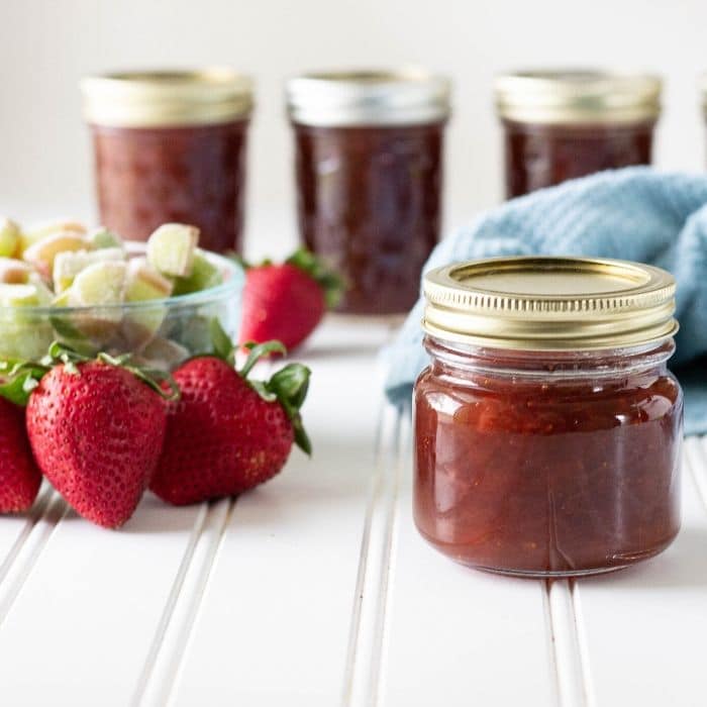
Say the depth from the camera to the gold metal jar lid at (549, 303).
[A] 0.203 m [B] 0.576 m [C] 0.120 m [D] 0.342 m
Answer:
[B] 0.576 m
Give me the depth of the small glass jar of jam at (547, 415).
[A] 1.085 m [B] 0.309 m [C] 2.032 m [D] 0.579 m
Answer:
[D] 0.579 m
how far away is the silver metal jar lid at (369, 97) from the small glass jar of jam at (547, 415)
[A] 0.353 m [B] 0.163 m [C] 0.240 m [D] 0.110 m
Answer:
[A] 0.353 m
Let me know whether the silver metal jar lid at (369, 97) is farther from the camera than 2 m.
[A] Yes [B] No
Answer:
[B] No
